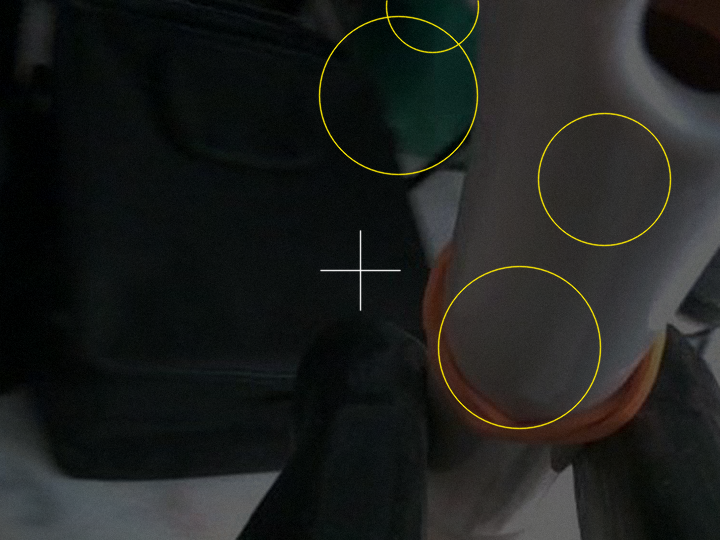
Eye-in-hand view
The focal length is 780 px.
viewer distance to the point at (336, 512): 6.2 cm
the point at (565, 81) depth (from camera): 6.6 cm
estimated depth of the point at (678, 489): 6.0 cm
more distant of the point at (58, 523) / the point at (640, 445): The point at (58, 523)
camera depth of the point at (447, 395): 7.7 cm
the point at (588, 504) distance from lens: 7.2 cm
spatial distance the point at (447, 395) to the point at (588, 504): 1.7 cm
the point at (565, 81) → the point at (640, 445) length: 3.2 cm
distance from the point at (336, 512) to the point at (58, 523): 76.8 cm
